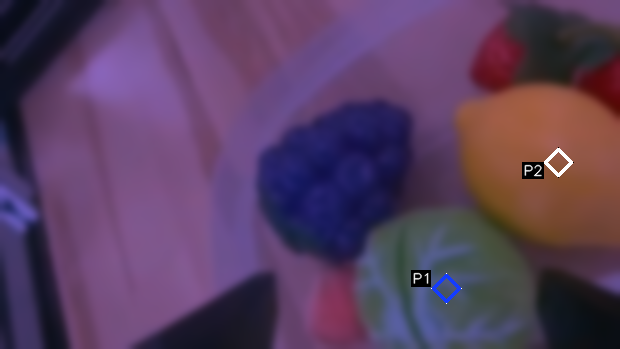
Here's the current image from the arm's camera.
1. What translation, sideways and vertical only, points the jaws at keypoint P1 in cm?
1.0 to the right, then 0.5 down
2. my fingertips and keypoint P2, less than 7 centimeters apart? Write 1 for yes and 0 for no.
1
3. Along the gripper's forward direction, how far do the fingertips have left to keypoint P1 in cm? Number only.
0.8
